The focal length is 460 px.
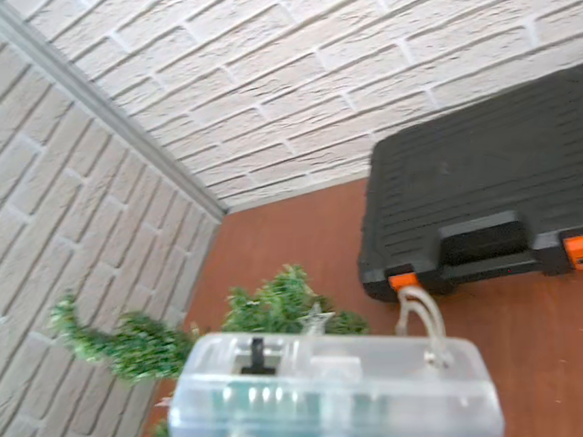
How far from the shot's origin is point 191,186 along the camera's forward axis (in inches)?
43.61

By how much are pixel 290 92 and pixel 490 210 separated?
0.396 meters

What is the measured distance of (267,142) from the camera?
916 millimetres

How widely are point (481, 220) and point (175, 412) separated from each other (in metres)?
0.551

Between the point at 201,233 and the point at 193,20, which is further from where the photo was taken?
the point at 201,233

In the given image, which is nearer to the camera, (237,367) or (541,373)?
(237,367)

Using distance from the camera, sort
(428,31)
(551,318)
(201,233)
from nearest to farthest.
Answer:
(551,318) < (428,31) < (201,233)

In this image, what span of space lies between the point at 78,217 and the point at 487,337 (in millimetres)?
757

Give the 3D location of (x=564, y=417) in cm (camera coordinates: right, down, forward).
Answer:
(28.8, 19.5, 46.4)

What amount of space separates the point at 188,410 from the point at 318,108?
75.8cm

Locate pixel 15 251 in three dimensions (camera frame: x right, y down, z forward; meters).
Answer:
(-0.464, 0.051, 0.834)

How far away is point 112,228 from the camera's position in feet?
3.173

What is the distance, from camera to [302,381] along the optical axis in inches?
2.91

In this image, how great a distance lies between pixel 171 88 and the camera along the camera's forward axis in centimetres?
88.1

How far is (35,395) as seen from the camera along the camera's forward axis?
82.2 centimetres

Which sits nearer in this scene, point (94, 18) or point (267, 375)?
point (267, 375)

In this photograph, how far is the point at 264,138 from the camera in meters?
0.910

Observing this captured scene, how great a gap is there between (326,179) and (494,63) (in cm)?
40.4

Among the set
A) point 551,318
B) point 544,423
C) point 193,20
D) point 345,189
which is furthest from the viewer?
point 345,189

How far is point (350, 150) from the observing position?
856 millimetres

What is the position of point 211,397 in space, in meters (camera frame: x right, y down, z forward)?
(-0.012, 0.026, 0.074)

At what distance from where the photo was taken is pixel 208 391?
0.245ft
